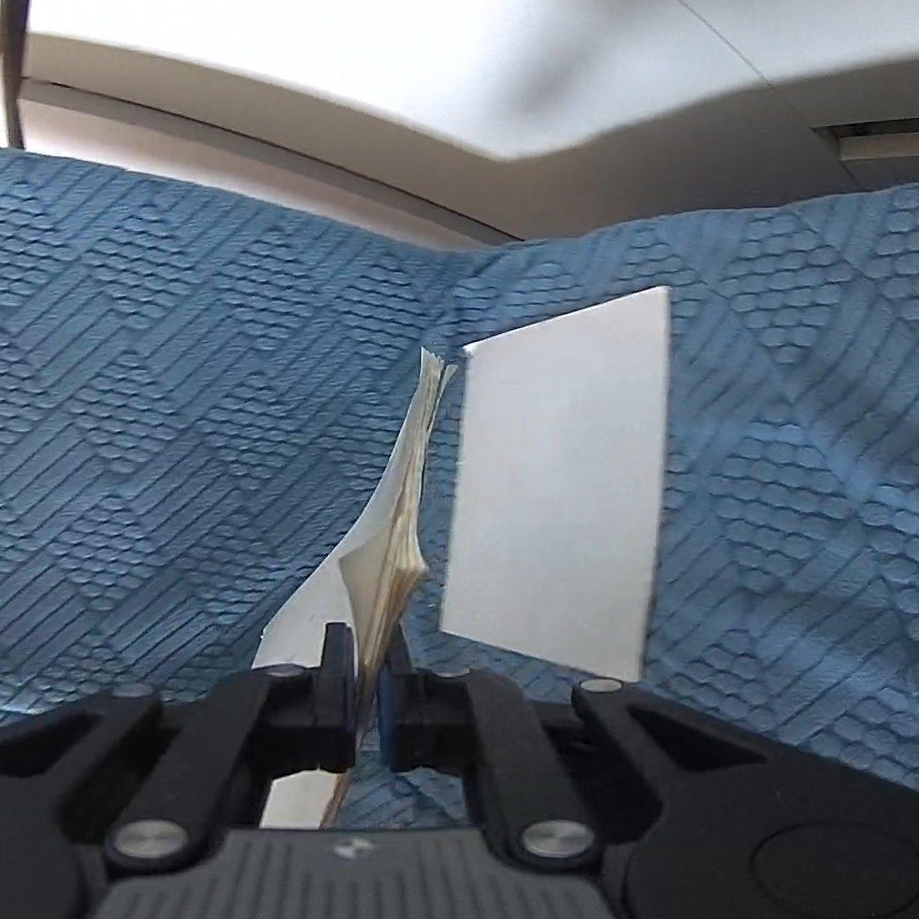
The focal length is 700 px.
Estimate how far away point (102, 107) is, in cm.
46.6
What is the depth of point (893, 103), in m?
0.249
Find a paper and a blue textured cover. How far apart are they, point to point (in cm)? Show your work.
Paper: at (550, 572), depth ~ 36.3 cm
Blue textured cover: at (30, 429), depth ~ 38.9 cm
Difference across the image ~ 31.3 cm
Depth difference = 38.9 - 36.3 = 2.6 cm
Distance = sqrt(difference across the image**2 + depth difference**2) = sqrt(31.3**2 + 2.6**2) = 31.4 cm
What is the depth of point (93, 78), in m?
0.436
